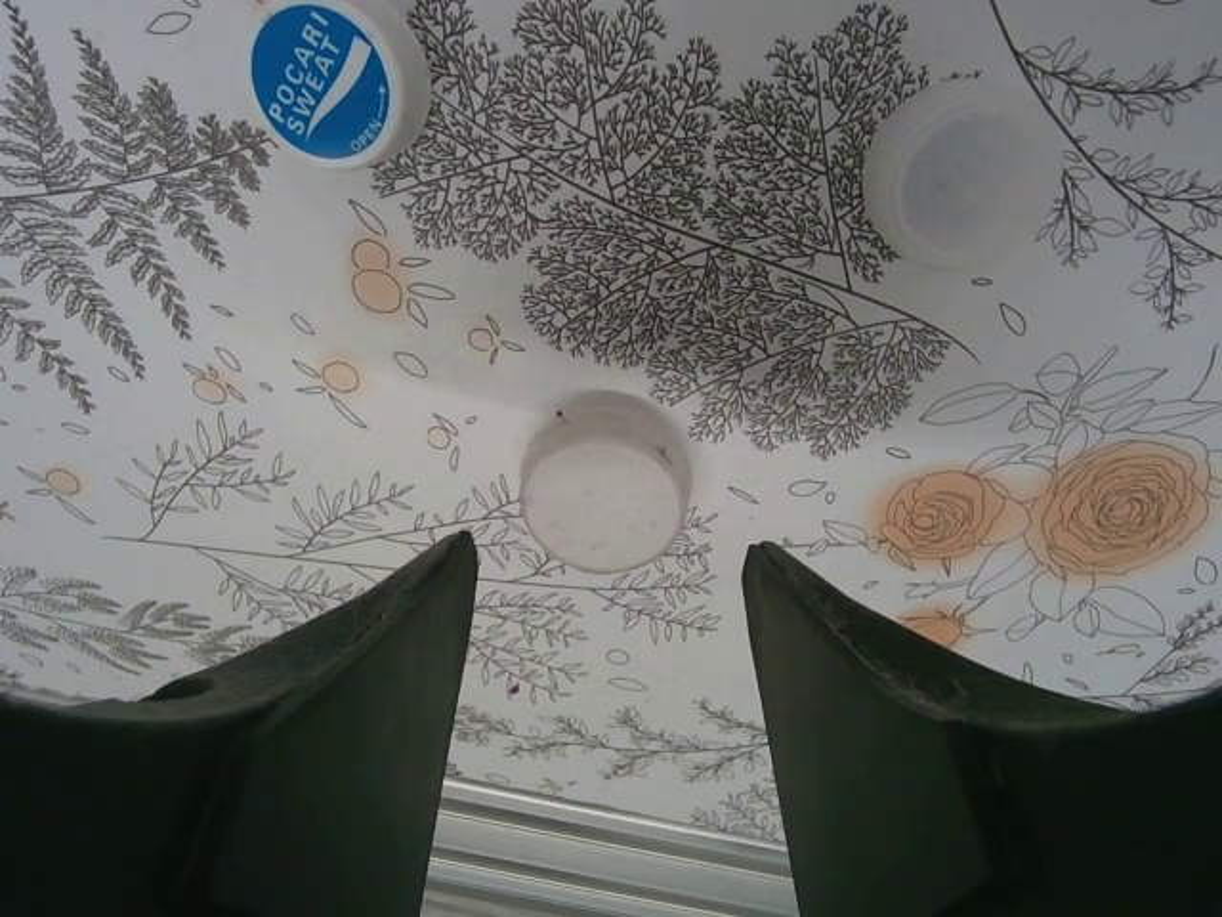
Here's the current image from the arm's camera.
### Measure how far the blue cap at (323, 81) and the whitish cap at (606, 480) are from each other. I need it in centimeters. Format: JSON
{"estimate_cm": 9.6}

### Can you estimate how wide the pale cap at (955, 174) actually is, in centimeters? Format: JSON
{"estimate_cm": 3.6}

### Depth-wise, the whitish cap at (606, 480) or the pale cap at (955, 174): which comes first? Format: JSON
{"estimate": "pale cap"}

